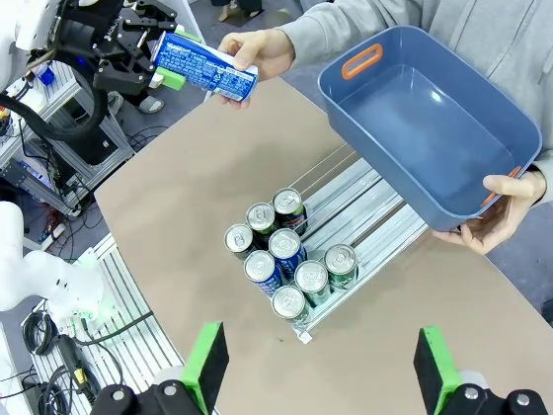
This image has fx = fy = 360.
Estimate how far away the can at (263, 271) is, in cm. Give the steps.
True size ~ 4.7 cm
Opposite edges: (253, 282), (274, 261)
Apparent size = sqrt((274 - 253)**2 + (282 - 261)**2) = 30 px
Depth = focal length * true size / apparent size = 360 * 4.7 / 30 = 56.4 cm
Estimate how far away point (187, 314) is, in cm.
69.0
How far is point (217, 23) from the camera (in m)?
2.369
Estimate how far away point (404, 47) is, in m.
0.507
